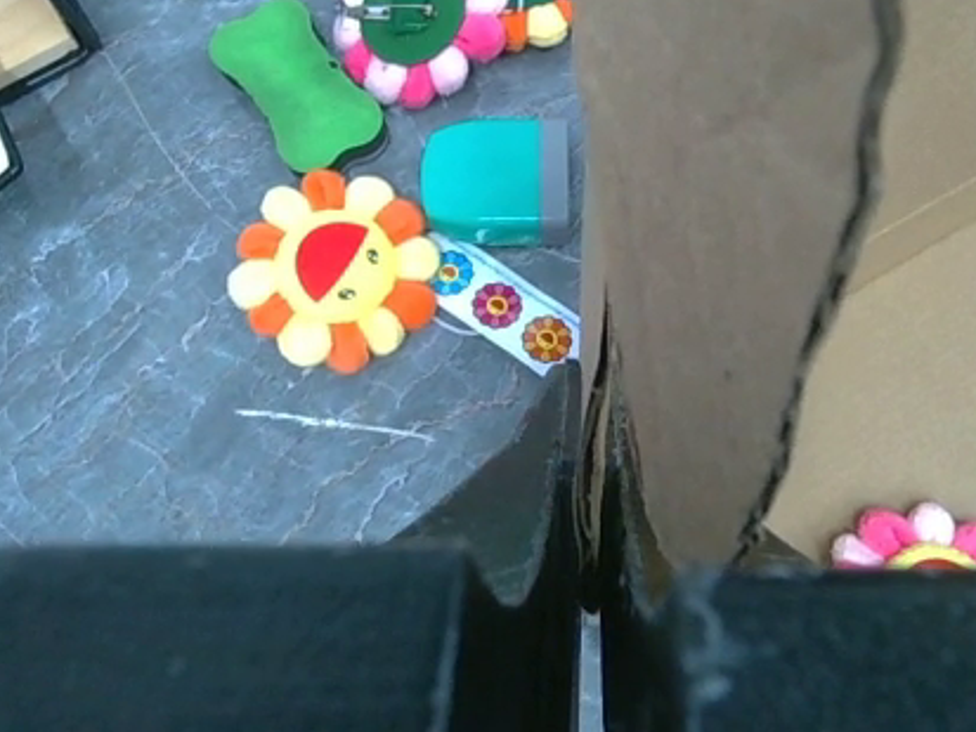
The mint highlighter near 492,171 is approximately 0.05 m in width.
The distance between the camera and the mint highlighter near 492,171 comes out to 0.32 m.
